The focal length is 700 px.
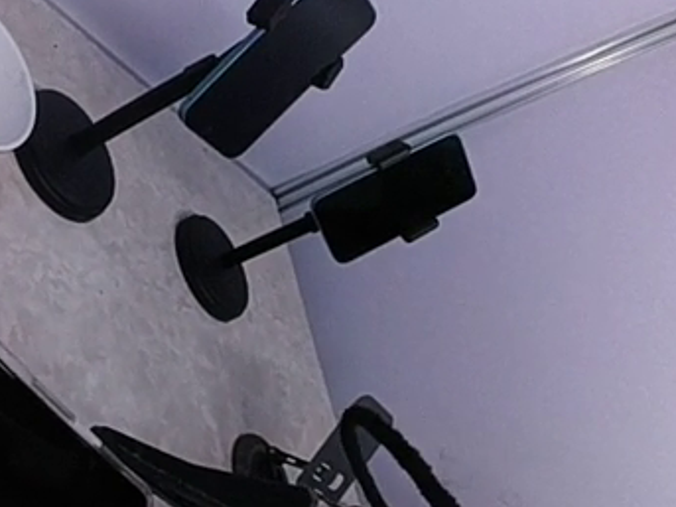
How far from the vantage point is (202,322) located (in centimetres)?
63.9

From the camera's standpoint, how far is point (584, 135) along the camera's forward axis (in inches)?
37.25

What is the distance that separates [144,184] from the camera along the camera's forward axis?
64.2 centimetres

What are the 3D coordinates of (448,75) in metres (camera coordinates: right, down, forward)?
(0.151, -0.244, 0.929)

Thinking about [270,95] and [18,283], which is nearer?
[18,283]

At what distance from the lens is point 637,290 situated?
85.2 centimetres

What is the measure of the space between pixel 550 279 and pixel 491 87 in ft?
0.960

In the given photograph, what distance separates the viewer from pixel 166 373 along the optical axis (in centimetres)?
54.4

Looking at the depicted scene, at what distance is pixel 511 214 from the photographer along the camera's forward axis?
0.952m

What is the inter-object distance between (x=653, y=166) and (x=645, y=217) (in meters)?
0.078

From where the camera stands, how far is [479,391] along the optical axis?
0.890 meters

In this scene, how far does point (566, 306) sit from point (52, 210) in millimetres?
656

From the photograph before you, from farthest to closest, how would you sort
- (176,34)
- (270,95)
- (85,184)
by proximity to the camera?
(176,34)
(85,184)
(270,95)

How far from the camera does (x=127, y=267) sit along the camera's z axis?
21.86 inches

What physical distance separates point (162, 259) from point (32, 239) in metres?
0.177

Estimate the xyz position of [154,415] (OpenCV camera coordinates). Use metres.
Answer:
(-0.138, 0.121, 0.504)

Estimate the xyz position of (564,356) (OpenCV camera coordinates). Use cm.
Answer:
(29.3, 13.1, 86.2)

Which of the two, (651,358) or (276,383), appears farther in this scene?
(651,358)

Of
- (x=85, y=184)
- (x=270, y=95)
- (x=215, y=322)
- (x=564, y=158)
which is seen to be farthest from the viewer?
(x=564, y=158)

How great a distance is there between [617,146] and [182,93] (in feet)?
2.195

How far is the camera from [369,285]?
0.998 metres

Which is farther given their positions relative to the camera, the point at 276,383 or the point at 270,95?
the point at 276,383

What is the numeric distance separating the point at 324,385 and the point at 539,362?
28.0 centimetres
